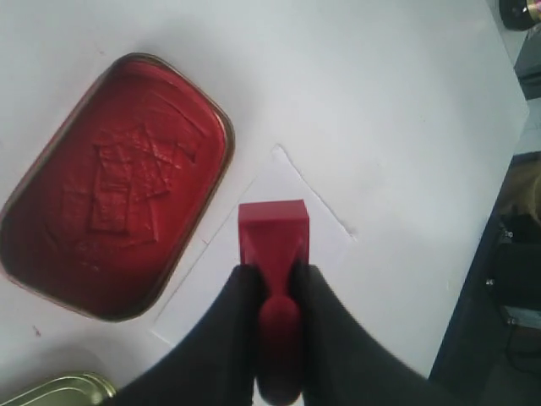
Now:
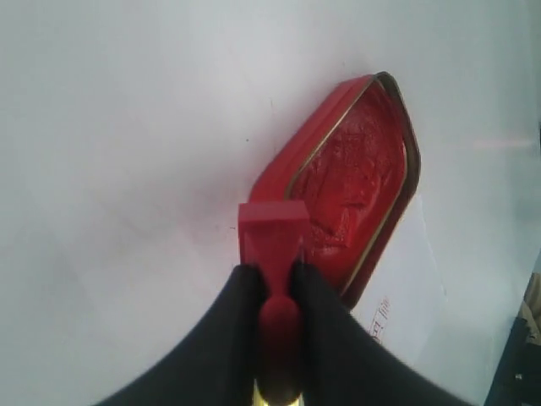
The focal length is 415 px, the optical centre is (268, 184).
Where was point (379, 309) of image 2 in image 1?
hidden
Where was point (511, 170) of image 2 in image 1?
[444, 68]
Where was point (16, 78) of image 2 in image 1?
out of view
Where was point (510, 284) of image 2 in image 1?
[470, 189]
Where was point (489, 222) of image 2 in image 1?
[414, 137]
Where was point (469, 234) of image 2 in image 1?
[381, 160]
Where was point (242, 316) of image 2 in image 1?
on the gripper
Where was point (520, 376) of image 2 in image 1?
[491, 282]
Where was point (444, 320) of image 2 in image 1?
[357, 258]
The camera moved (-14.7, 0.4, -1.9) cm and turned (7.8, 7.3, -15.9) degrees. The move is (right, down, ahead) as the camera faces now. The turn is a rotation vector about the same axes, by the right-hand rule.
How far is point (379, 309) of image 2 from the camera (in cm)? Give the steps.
Same point in image 1: hidden, so can't triangulate
Depth by eye: about 28.4 cm
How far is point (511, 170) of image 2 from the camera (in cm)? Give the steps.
Same point in image 1: (444, 68)
Lens distortion: small
Corrected for the turn = (444, 68) rotated by (-7.8, -7.3, 15.9) degrees = (398, 172)
Disparity in x = 398 - 511 = -113 px
Pixels from centre = 398 - 268 = 130 px
Depth = (focal length * move right - pixels from centre * move ahead) / disparity = (415 * (-14.7) - 130 * (-1.9)) / (-113) = (-6100.5 - (-247)) / (-113) = -5853.5 / (-113) = 51.8 cm
